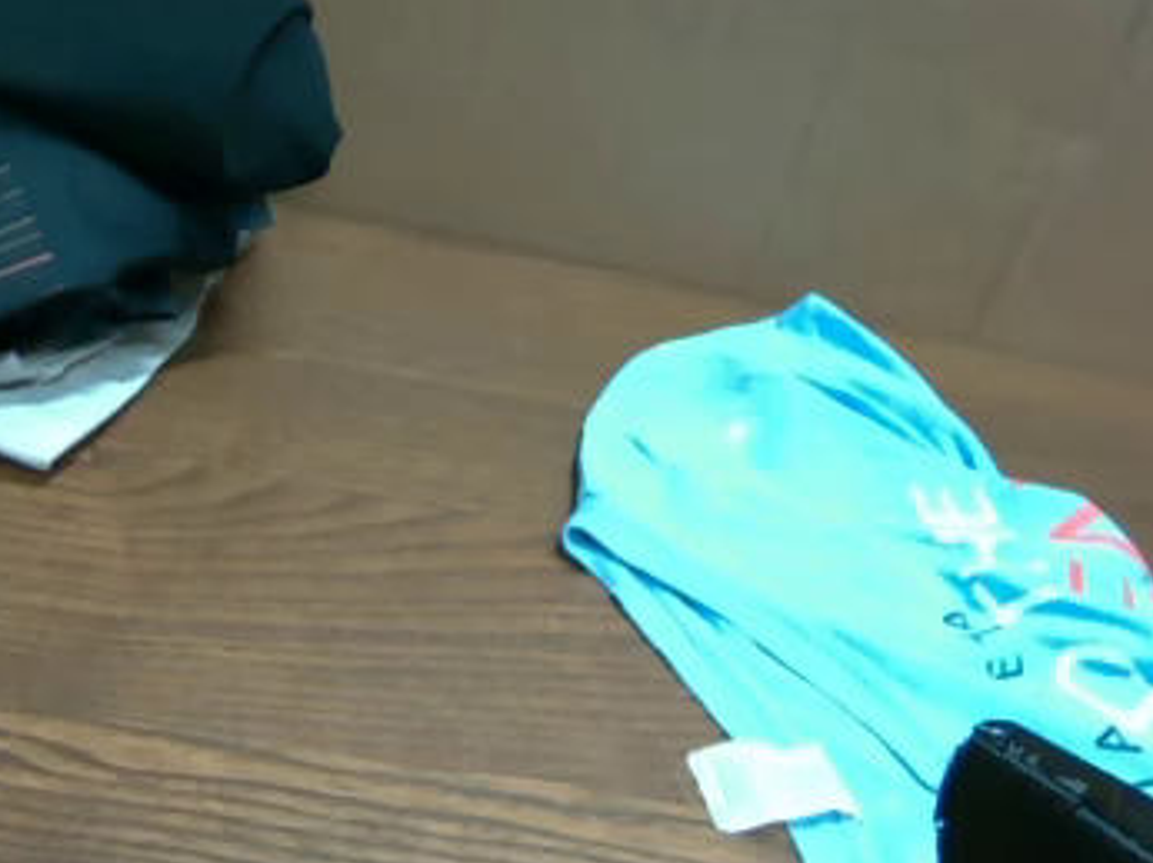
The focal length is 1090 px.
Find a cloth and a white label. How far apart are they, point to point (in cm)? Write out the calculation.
Cloth: at (128, 28), depth: about 38.6 cm
White label: at (764, 781), depth: about 32.2 cm
Gap across the image: about 32.2 cm
Depth gap = 38.6 - 32.2 = 6.4 cm
Straight-line distance = sqrt(gap across the image^2 + depth gap^2) = sqrt(32.2^2 + 6.4^2) = 32.8 cm
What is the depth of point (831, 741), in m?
0.342
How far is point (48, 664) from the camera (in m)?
0.305
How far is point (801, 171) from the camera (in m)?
0.603
